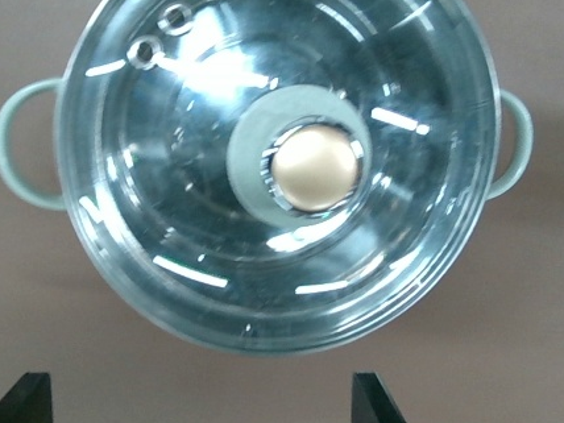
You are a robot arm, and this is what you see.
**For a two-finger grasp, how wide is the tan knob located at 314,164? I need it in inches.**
1.4 in

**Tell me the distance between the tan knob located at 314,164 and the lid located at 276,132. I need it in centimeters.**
2.3 cm

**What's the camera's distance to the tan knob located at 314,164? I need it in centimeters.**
22.1 cm

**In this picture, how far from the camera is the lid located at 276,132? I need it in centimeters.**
23.0 cm

